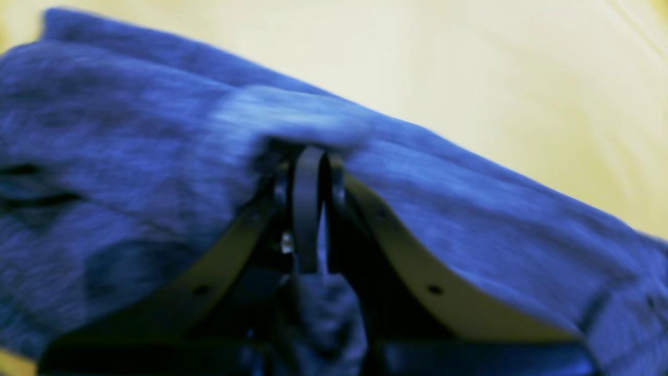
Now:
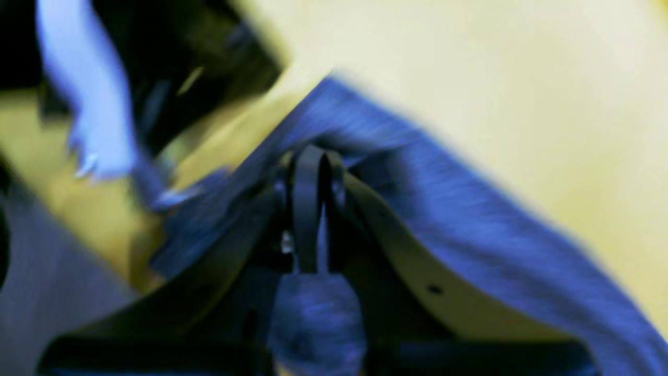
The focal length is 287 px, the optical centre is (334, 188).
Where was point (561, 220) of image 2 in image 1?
[438, 113]
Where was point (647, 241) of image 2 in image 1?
[532, 115]
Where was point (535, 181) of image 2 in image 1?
[399, 75]
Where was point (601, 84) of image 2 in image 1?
out of view
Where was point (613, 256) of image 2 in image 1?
[499, 140]
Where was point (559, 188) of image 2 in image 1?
[428, 77]
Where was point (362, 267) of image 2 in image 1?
on the gripper
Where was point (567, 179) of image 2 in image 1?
[435, 65]
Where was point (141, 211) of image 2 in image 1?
out of view
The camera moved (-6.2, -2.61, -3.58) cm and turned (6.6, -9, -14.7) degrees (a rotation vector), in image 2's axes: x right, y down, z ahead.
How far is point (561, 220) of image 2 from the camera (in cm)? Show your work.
Match in image 1: (438, 113)
Lens distortion: small
Corrected for the turn = (438, 113) rotated by (-6.6, 9, 14.7) degrees = (502, 179)
Disparity in x = 502 - 561 = -59 px
Pixels from centre = 502 - 334 = 168 px
Depth = (focal length × move right - pixels from centre × move ahead) / disparity = (287 × (-6.2) - 168 × (-3.58)) / (-59) = (-1779.4 - (-601.44)) / (-59) = -1177.96 / (-59) = 20.0 cm
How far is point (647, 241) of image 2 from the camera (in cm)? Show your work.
Match in image 1: (532, 115)
Lens distortion: too large to triangulate
Depth by eye ≈ 19.5 cm
